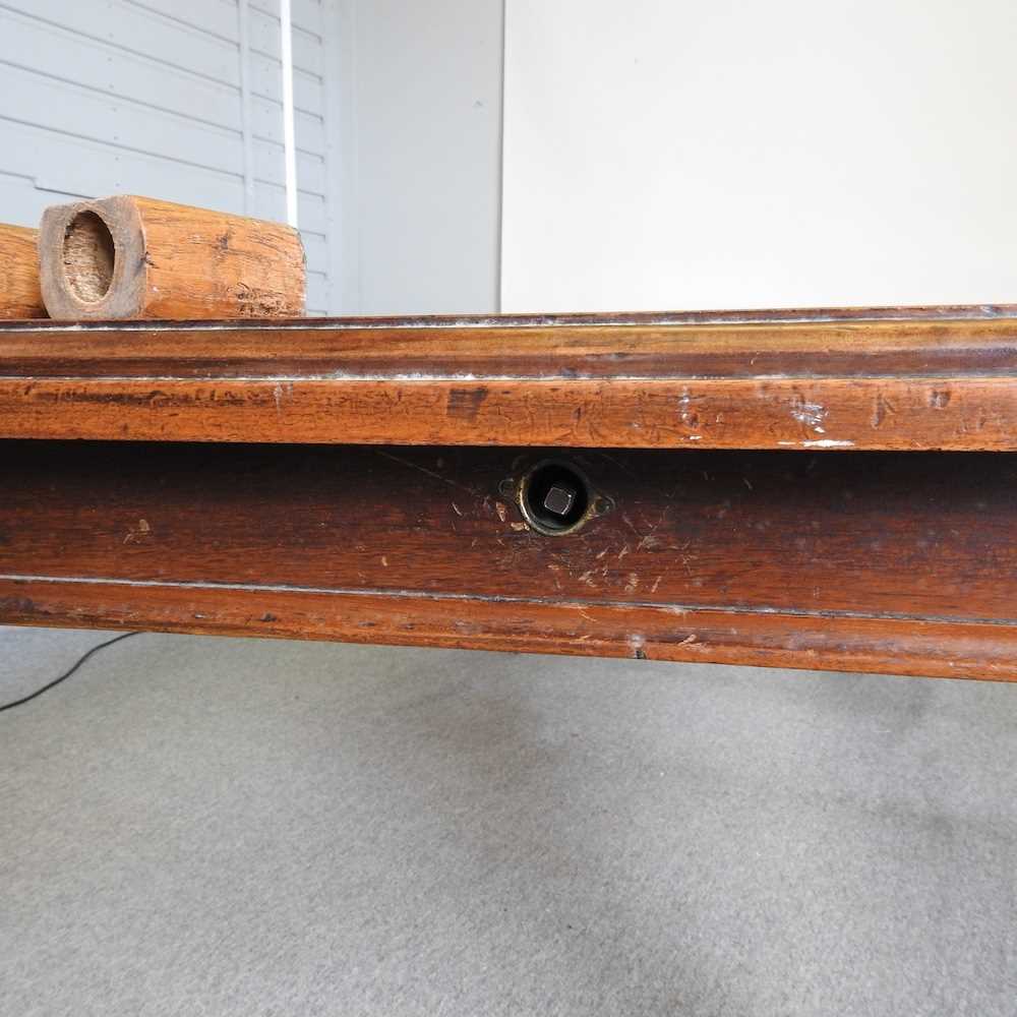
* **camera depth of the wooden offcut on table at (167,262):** 0.95 metres.
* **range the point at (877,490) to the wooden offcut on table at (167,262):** 0.48 metres.
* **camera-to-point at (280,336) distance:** 0.80 metres.
